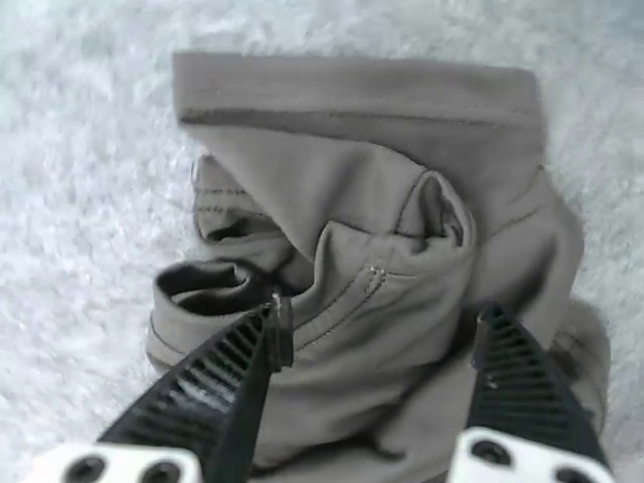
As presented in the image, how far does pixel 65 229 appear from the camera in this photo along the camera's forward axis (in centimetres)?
17.0

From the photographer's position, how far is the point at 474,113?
14.4 centimetres

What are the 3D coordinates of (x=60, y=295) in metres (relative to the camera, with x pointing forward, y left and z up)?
(0.181, 0.099, -0.023)

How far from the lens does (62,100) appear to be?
0.152 metres

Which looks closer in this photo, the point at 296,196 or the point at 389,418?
the point at 296,196

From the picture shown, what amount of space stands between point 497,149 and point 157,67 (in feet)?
0.366

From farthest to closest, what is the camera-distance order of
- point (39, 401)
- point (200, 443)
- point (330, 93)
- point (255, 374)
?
point (39, 401), point (330, 93), point (255, 374), point (200, 443)

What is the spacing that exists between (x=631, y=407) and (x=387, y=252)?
154mm

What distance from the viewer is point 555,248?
0.150 meters

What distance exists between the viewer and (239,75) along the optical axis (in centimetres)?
14.5

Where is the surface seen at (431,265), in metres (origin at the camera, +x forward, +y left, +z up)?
(0.143, -0.037, -0.009)

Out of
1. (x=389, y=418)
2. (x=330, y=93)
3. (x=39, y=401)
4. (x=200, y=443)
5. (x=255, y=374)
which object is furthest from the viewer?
(x=39, y=401)

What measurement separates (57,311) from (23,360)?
0.104ft

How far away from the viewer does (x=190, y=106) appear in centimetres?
14.4

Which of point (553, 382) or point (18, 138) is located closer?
point (553, 382)

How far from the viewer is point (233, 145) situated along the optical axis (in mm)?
140

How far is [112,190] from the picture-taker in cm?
16.4

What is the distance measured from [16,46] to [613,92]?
194mm

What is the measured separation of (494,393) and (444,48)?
106 mm

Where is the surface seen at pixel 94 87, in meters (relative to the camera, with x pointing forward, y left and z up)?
(0.150, 0.071, 0.049)

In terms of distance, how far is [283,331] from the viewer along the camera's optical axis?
4.68 inches

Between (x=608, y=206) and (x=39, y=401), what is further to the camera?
(x=39, y=401)

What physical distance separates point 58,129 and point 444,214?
5.19 inches
